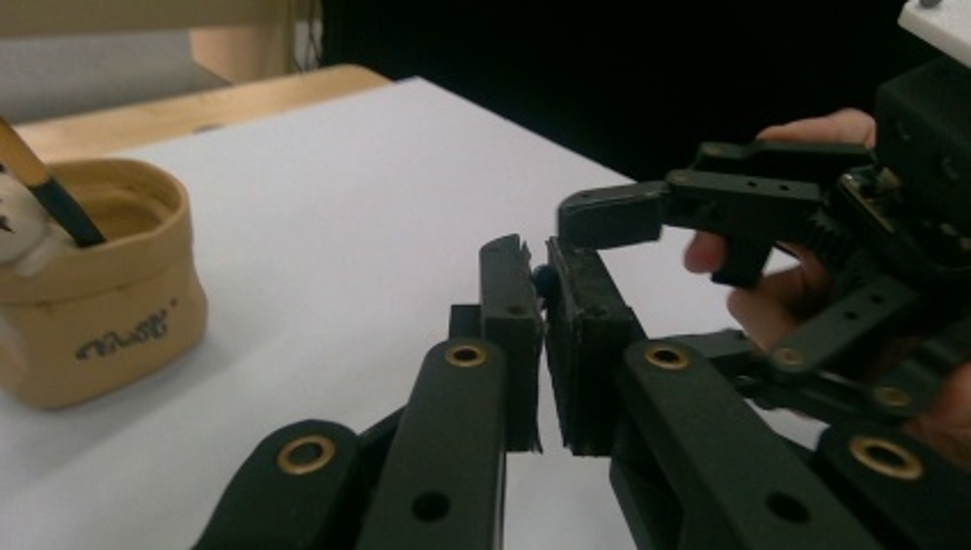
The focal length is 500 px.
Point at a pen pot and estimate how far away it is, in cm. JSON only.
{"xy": [101, 317], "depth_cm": 18.9}
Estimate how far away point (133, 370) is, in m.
0.212
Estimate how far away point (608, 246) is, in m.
0.179
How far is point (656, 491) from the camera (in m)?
0.075
